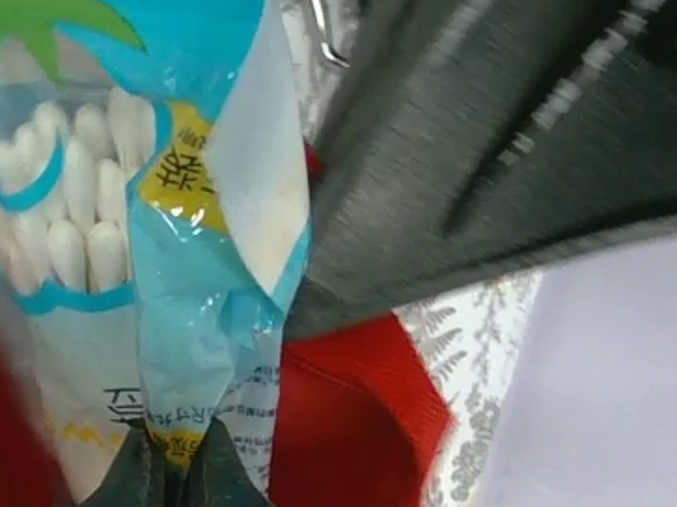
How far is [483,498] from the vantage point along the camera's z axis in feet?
2.082

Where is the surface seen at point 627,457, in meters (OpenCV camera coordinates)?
(0.192, 0.140, 0.579)

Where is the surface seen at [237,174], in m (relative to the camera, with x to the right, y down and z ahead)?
(-0.015, -0.012, 0.122)

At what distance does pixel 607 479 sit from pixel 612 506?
18 millimetres

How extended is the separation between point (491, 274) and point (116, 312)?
6.6 centimetres

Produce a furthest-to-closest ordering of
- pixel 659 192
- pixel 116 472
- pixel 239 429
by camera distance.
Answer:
pixel 659 192
pixel 239 429
pixel 116 472

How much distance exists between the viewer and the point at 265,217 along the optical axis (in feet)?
0.413

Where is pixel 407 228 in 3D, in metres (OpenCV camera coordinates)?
(0.011, -0.004, 0.140)

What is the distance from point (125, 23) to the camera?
0.120 meters

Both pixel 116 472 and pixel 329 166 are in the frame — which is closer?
pixel 116 472

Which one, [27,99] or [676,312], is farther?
[676,312]

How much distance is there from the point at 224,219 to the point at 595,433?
53.2 cm

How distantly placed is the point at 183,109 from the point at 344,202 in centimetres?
3.1

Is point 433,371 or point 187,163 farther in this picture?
point 433,371

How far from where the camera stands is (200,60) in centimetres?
12.2

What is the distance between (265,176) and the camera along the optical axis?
126 millimetres

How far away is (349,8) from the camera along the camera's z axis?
0.458m

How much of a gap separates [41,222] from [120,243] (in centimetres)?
1.2

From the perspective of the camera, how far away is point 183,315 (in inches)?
4.69

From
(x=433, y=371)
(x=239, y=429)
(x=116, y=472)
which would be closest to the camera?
(x=116, y=472)

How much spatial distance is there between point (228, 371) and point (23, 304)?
1.36 inches

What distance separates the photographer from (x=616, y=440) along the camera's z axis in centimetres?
58.7

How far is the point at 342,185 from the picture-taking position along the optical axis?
13.6 cm
